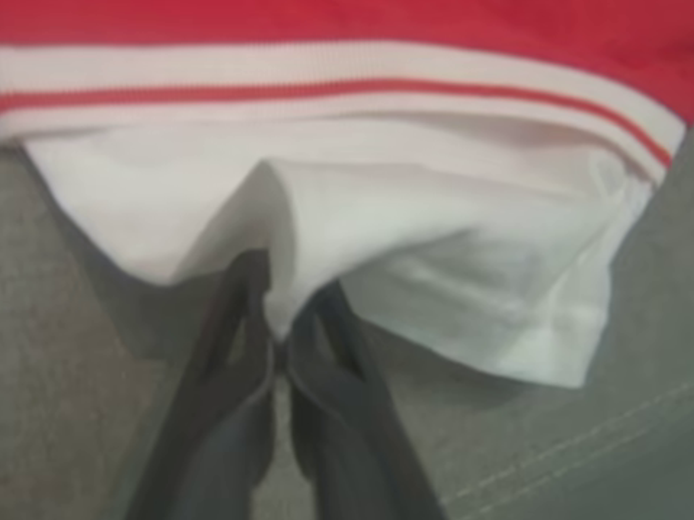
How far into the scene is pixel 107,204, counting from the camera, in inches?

4.9 inches

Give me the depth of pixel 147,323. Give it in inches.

5.1 inches

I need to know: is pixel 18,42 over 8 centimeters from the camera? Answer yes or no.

Yes

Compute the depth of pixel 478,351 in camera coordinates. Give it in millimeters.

150 millimeters

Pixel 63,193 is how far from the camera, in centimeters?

12.2 centimeters

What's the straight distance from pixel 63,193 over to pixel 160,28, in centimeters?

3.8 centimeters

